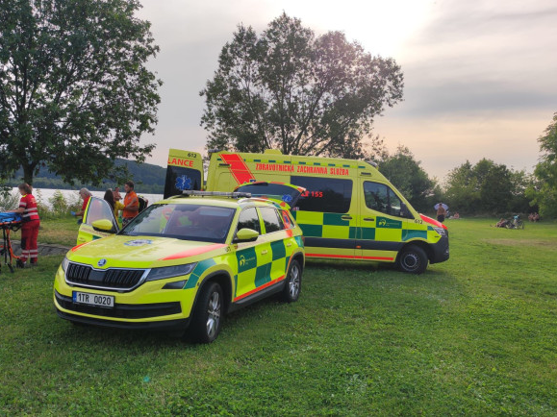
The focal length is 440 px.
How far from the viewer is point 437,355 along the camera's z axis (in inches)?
188

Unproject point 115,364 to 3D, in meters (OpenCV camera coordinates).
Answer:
(-1.47, 1.42, 3.97)

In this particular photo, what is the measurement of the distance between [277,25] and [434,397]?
22.9 metres

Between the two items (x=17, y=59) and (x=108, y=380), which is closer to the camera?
(x=108, y=380)

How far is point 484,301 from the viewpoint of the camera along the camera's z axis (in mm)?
7667

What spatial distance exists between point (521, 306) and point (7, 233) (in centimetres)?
916

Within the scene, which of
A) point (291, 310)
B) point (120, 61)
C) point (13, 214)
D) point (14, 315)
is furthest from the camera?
point (120, 61)

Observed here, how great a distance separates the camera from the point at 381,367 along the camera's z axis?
4.33 m

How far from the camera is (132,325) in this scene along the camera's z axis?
412cm

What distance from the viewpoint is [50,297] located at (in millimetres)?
6266

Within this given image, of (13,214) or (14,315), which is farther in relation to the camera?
(13,214)

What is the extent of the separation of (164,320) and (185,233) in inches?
51.1

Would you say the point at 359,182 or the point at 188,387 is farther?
the point at 359,182

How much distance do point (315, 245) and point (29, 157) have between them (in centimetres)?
986

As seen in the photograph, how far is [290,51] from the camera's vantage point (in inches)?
923

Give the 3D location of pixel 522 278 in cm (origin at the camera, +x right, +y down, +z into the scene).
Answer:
(557, 159, 1044)

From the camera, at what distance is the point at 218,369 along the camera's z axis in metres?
4.00

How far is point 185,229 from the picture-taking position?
5316 mm

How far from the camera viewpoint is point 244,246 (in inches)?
211

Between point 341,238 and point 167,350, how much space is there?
632 centimetres

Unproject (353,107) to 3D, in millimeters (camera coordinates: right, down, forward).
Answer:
(3953, -5373, 23759)

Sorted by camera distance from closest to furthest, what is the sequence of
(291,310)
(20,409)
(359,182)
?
1. (20,409)
2. (291,310)
3. (359,182)

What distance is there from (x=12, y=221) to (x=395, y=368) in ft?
23.1
